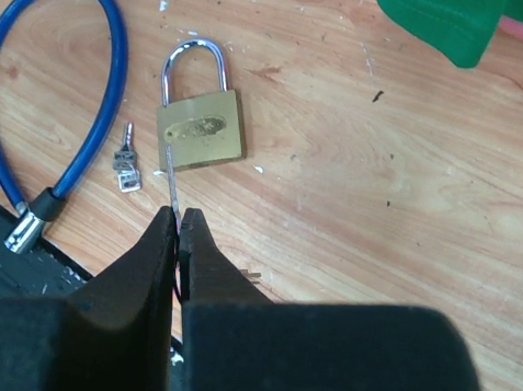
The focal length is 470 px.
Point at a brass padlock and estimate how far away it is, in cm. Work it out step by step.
Position in the image: (201, 133)
Edges: (162, 106), (238, 98)
Span in the image = sqrt((238 - 162)^2 + (106 - 98)^2) = 76 px
True span ≈ 5.9 cm
Distance from the camera = focal length * true span / span in the image = 470 * 5.9 / 76 = 36.5 cm
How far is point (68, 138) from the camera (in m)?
0.417
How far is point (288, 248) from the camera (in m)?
0.316
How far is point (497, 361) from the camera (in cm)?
25.7
